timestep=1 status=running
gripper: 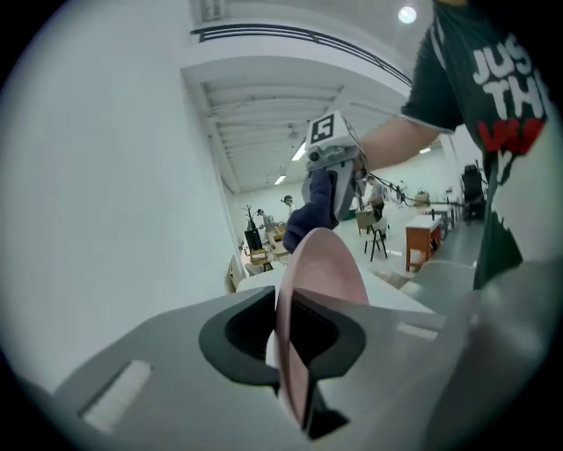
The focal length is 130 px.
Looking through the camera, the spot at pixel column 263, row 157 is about 3.16m away.
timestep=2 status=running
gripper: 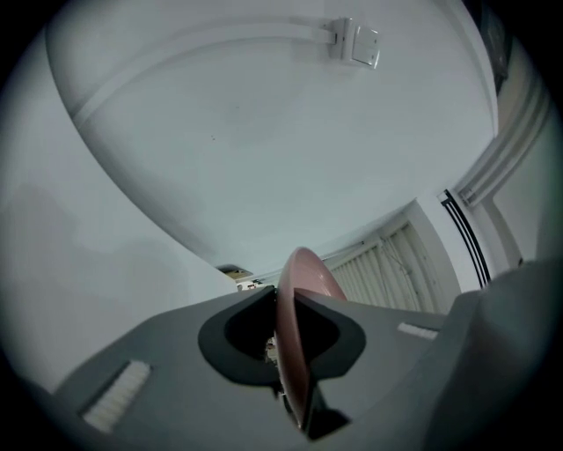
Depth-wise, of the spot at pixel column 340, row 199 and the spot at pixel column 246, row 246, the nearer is the spot at pixel column 340, row 199.
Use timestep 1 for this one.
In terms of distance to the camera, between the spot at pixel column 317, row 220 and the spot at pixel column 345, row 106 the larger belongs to the spot at pixel column 345, row 106.
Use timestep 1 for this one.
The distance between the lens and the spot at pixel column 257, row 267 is 1.86m.
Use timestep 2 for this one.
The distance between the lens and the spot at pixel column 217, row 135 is 0.22m.
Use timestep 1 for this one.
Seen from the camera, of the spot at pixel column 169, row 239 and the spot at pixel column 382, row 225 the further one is the spot at pixel column 382, row 225.
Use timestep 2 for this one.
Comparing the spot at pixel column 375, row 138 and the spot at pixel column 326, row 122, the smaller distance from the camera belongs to the spot at pixel column 326, row 122.
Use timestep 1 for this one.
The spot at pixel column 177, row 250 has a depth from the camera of 0.44m.
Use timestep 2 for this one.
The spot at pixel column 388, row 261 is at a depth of 1.57m.
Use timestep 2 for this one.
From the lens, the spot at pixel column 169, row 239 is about 0.30m away.
